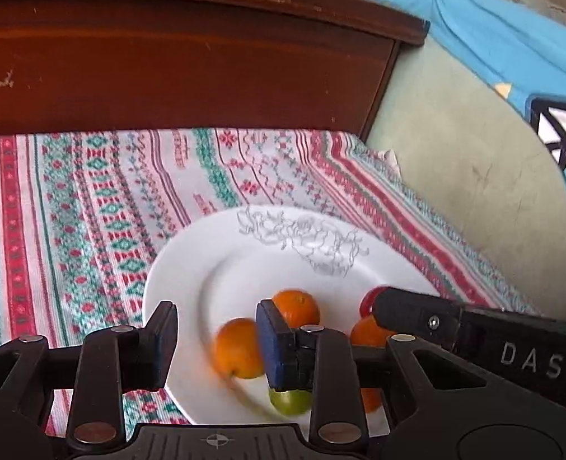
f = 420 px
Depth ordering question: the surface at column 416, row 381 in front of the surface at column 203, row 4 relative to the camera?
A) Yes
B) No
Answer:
A) Yes
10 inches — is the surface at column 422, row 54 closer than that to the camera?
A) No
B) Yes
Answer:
A) No
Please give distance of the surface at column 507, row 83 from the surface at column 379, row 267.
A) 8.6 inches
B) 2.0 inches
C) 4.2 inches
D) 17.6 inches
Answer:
A) 8.6 inches
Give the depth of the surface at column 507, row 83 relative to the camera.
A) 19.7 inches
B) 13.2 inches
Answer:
B) 13.2 inches
